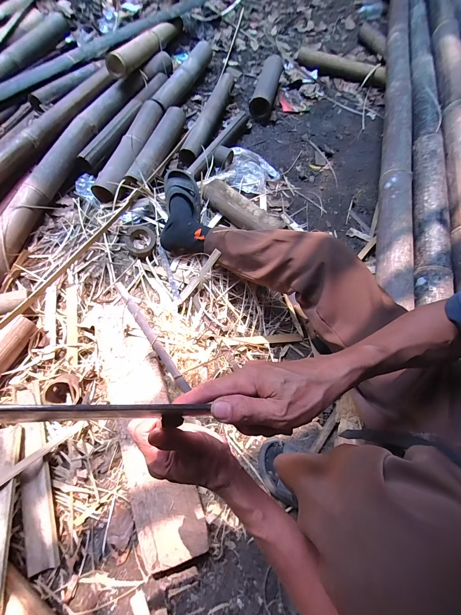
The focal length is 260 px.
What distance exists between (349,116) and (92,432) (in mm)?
1495

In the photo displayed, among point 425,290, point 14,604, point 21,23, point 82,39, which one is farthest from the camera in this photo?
point 82,39

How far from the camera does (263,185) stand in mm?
923

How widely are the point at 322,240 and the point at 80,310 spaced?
0.622 meters

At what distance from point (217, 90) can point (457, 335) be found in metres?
1.179

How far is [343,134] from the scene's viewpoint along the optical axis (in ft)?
3.492

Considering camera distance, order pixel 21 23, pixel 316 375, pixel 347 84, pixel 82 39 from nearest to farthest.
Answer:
1. pixel 316 375
2. pixel 21 23
3. pixel 82 39
4. pixel 347 84

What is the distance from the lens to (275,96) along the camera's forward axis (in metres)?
1.123

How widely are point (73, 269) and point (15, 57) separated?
80.6 cm

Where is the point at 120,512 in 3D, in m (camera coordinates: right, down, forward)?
(-0.222, 0.415, 0.525)

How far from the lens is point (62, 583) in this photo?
0.488m

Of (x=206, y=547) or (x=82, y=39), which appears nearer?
(x=206, y=547)

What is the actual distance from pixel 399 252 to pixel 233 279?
0.437 metres

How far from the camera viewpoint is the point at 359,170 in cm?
98.6

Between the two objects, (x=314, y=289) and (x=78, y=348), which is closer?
(x=314, y=289)

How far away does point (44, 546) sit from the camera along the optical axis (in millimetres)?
503

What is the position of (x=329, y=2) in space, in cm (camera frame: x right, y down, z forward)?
(61.0, -188.1, 160.4)

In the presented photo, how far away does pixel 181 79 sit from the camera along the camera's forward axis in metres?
0.998

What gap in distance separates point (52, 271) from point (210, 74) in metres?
1.107

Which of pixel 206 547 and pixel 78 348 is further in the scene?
pixel 78 348

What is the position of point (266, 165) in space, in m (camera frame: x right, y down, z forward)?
(0.132, -0.525, 0.963)

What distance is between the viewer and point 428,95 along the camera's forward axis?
961 millimetres

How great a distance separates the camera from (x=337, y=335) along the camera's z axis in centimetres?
49.9
